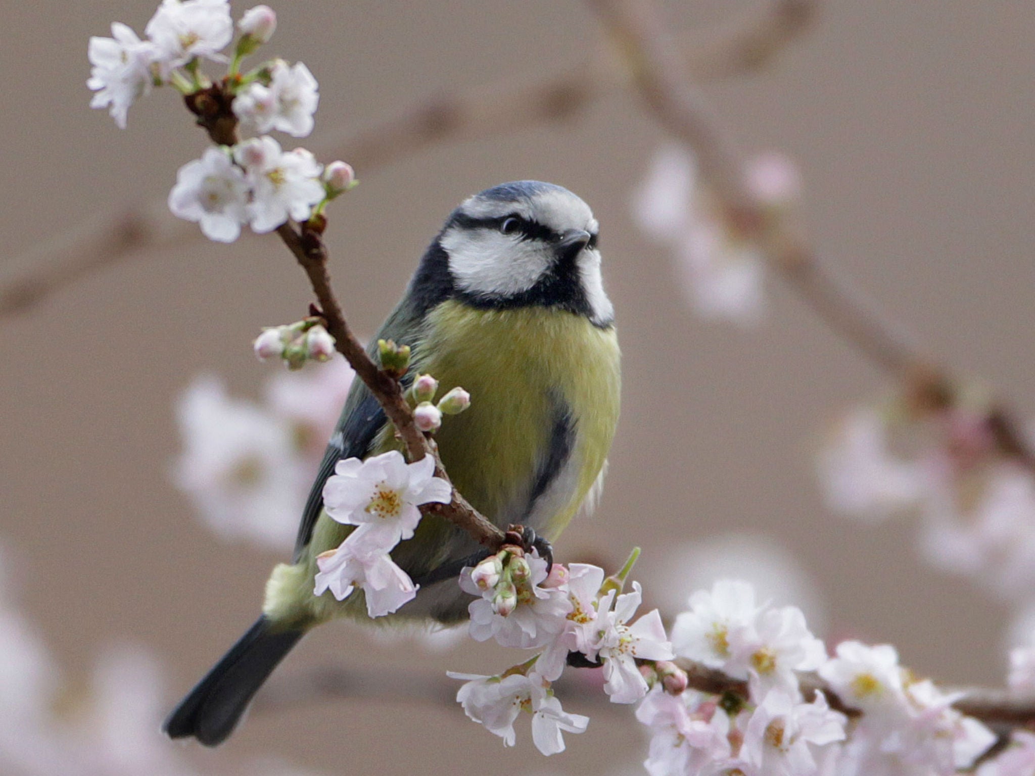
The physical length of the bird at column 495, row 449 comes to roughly 123 mm.
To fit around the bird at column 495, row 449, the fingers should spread 50 mm.
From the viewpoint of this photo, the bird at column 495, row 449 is 308 mm away.
